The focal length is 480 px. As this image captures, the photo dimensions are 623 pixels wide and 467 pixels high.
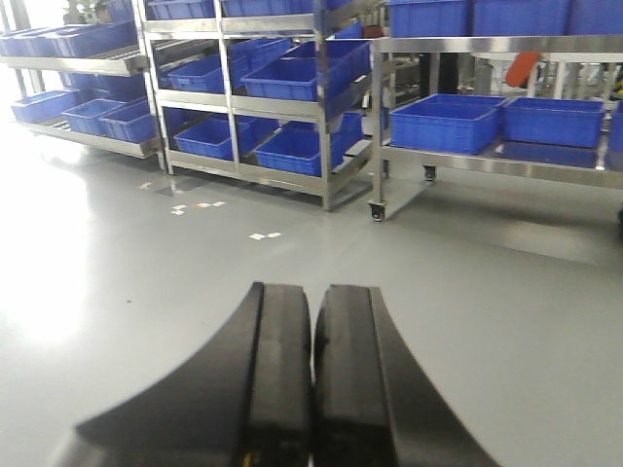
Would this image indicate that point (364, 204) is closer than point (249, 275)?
No

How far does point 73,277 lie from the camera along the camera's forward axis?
200.3 centimetres

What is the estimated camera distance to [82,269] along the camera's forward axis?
207.3 cm

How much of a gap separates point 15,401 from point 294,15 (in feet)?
6.128

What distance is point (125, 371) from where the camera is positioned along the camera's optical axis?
1.454 meters

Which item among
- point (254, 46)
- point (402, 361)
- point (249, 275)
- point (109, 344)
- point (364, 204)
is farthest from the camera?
point (254, 46)

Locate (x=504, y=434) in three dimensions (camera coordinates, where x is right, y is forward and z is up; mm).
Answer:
(482, 1161, -532)

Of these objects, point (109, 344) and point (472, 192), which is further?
point (472, 192)

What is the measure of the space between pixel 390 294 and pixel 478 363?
42.4 centimetres

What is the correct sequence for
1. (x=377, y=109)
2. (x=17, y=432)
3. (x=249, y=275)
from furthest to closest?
(x=377, y=109), (x=249, y=275), (x=17, y=432)

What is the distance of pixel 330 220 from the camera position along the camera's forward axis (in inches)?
94.58

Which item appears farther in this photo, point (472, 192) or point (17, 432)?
point (472, 192)

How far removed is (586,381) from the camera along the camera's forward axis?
130.7 cm

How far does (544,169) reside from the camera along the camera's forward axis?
6.170 ft

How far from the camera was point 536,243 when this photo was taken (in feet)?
6.748

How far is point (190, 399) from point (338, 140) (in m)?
2.599

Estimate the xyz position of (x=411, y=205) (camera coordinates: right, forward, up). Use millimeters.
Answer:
(570, 2521, 31)

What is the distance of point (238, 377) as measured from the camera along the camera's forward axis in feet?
0.270

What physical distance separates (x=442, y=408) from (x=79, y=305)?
6.401 ft

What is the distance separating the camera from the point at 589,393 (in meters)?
1.268

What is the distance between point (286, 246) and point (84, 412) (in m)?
1.067

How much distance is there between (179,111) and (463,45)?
1.894 m

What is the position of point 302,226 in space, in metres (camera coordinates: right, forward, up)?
(0.001, 2.357, -0.071)
